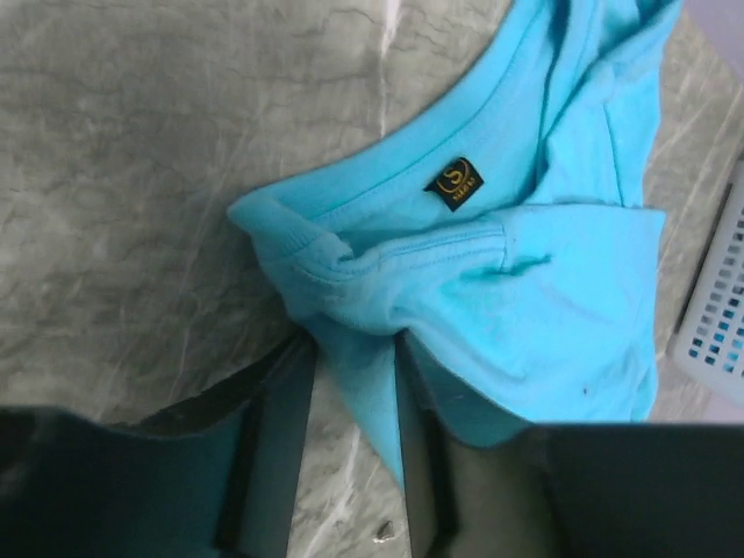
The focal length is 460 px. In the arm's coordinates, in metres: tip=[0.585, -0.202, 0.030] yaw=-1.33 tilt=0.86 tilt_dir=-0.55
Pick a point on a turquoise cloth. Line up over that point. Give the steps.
Turquoise cloth: pixel (523, 290)
Where the gripper would land: (348, 333)
Gap right in the picture ≈ 0.095 m
Gap up in the picture ≈ -0.003 m
Picture right, in the arm's axes = (cos(yaw), sin(yaw)) = (cos(-1.33), sin(-1.33)) = (0.238, -0.971)
Picture up, in the arm's axes = (-sin(yaw), cos(yaw)) = (0.971, 0.238)
Move = gap right × picture right + gap up × picture up = 0.095 × (0.238, -0.971) + (-0.003) × (0.971, 0.238) = (0.020, -0.093) m
Target = tip + move = (0.585, -0.202) + (0.020, -0.093) = (0.605, -0.295) m
Distance to move = √(0.020² + (-0.093)²) = 0.095 m
Lined up to begin with (within 0.02 m)? 0.095 ≥ 0.02, so no
